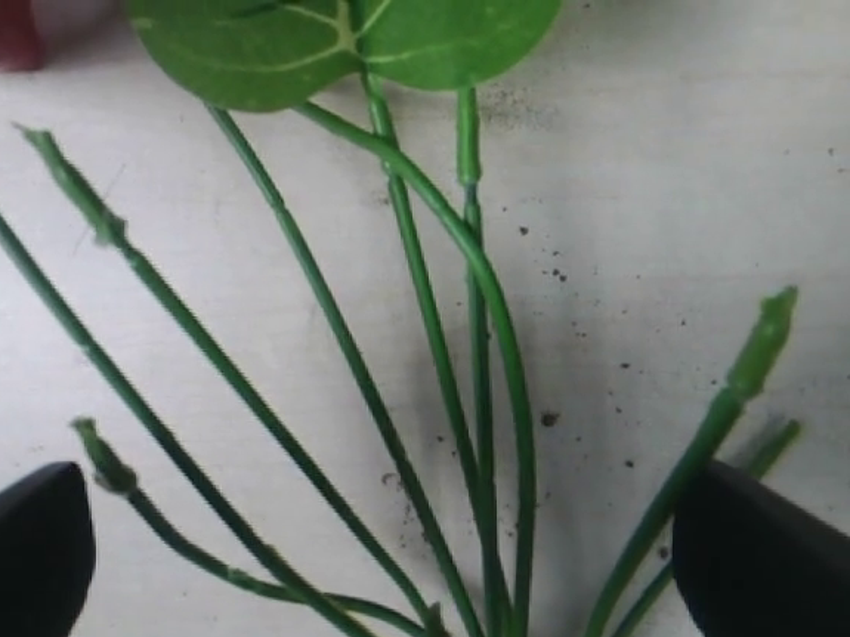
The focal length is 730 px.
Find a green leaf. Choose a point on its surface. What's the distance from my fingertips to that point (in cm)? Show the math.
Where the fingertips would meet: pixel (384, 517), depth: about 12.0 cm
Green leaf: pixel (250, 55), depth: about 11.4 cm
Ahead = object depth - fingertip depth = 11.4 - 12.0 = -0.6 cm
Right of the fingertips: about -2.1 cm
Down from the fingertips: about -7.4 cm
Total distance = sqrt(ahead^2 + right^2 + down^2) = sqrt((-0.6)^2 + (-2.1)^2 + (-7.4)^2) = 7.7 cm
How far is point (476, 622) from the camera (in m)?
0.173
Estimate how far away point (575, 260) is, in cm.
16.6
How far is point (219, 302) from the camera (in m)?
0.178
